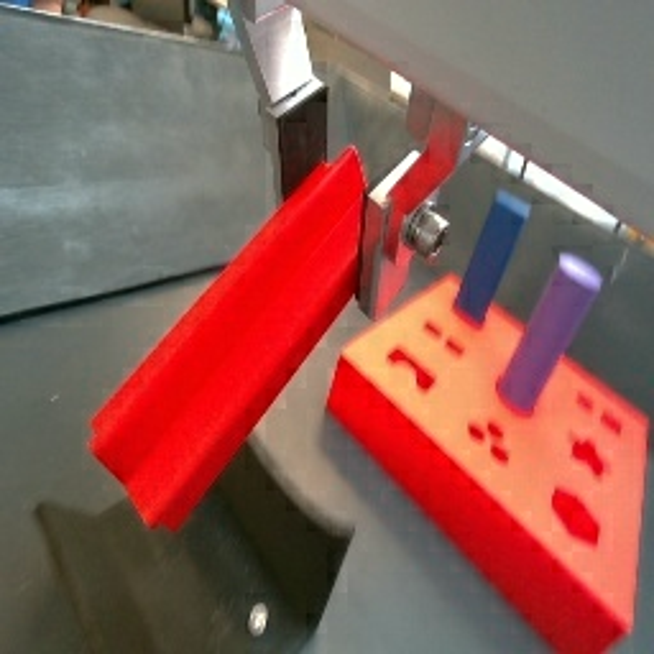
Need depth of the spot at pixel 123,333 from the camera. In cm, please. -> 34.9
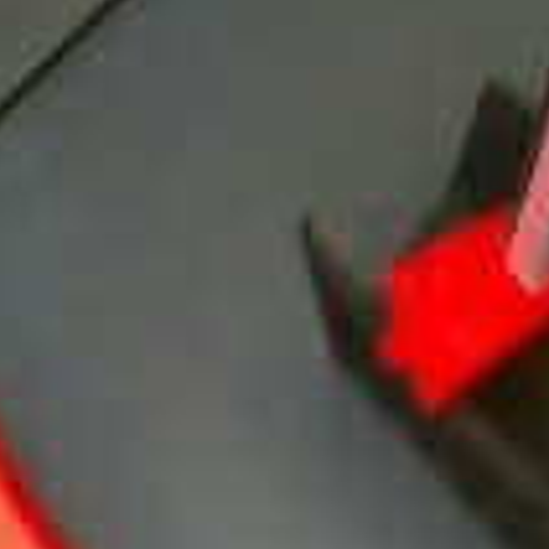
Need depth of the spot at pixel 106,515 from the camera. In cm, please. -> 33.7
